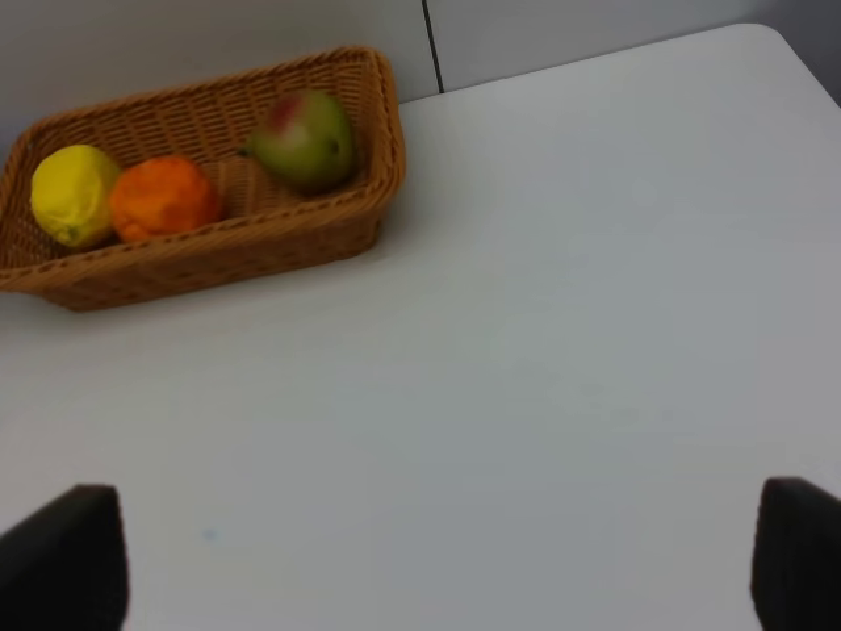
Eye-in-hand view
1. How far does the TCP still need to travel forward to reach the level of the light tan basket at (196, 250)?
Approx. 38.0 centimetres.
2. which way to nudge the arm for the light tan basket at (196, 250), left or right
Left.
